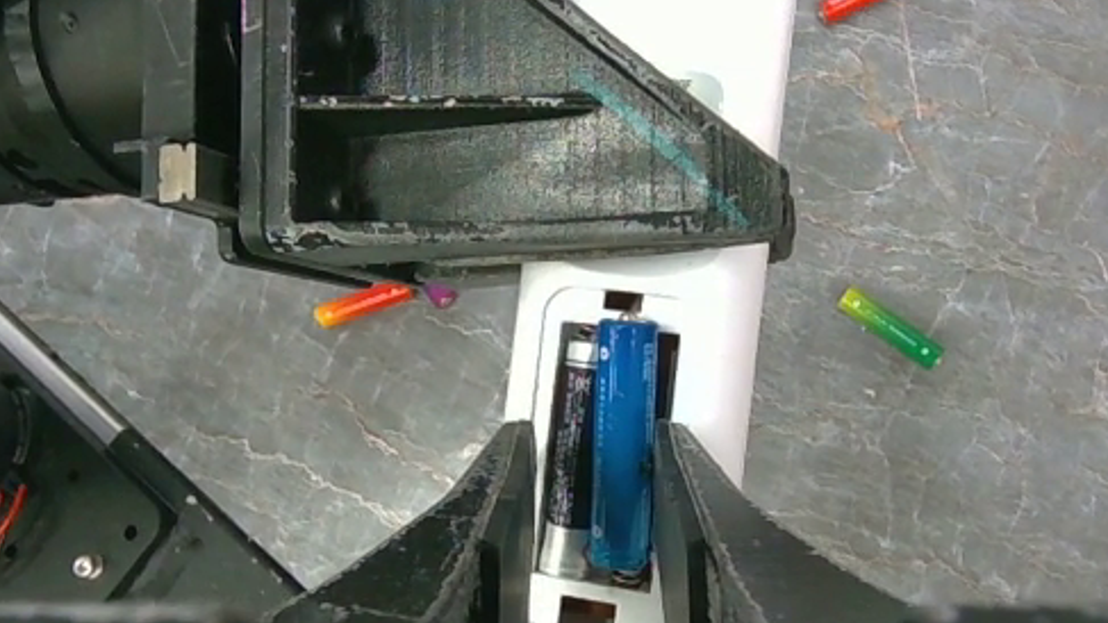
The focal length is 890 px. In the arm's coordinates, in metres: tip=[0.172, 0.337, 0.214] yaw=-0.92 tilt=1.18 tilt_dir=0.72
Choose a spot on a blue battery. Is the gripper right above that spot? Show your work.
Blue battery: pixel (626, 339)
Where the gripper would land: (595, 446)
Offset right in the image ≈ 0.007 m
Offset up in the image ≈ 0.017 m
Image right, in the arm's axes = (cos(yaw), sin(yaw)) = (cos(-0.92), sin(-0.92)) = (0.606, -0.796)
Image up, in the arm's axes = (-sin(yaw), cos(yaw)) = (0.796, 0.606)
Move = offset right × image right + offset up × image up = 0.007 × (0.606, -0.796) + 0.017 × (0.796, 0.606) = (0.018, 0.005) m
Target = tip + move = (0.172, 0.337) + (0.018, 0.005) = (0.190, 0.342) m
Distance to move = √(0.018² + 0.005²) = 0.019 m
Lined up (within 0.02 m)? 0.019 < 0.02, so yes
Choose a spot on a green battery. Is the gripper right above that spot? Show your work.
Green battery: pixel (854, 305)
Where the gripper would land: (595, 446)
Offset right in the image ≈ 0.067 m
Offset up in the image ≈ 0.082 m
Image right, in the arm's axes = (cos(yaw), sin(yaw)) = (cos(-0.92), sin(-0.92)) = (0.606, -0.796)
Image up, in the arm's axes = (-sin(yaw), cos(yaw)) = (0.796, 0.606)
Move = offset right × image right + offset up × image up = 0.067 × (0.606, -0.796) + 0.082 × (0.796, 0.606) = (0.106, -0.004) m
Target = tip + move = (0.172, 0.337) + (0.106, -0.004) = (0.278, 0.333) m
Distance to move = √(0.106² + (-0.004)²) = 0.106 m
Lined up (within 0.02 m)? 0.106 ≥ 0.02, so no
